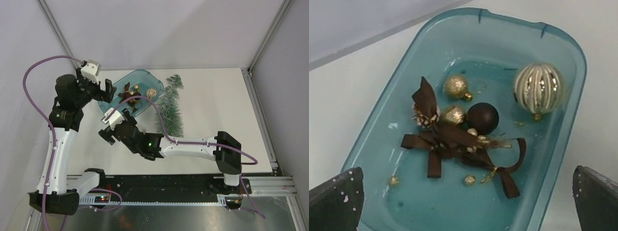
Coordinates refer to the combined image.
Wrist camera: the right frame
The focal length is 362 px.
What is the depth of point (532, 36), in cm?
53.1
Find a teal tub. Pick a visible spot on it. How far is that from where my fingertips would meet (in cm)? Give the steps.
Where the fingertips would meet: pixel (467, 175), depth ≈ 14.9 cm
Teal tub: pixel (561, 47), depth ≈ 51.2 cm
Forward = object depth − fingertip depth = 51.2 − 14.9 = 36.3 cm
Right of the fingertips ≈ 12.9 cm
Down from the fingertips ≈ -13.9 cm
Straight-line distance = √(forward² + right² + down²) = √(36.3² + 12.9² + (-13.9)²) = 41.0 cm
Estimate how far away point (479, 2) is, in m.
0.666
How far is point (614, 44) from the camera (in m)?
0.593
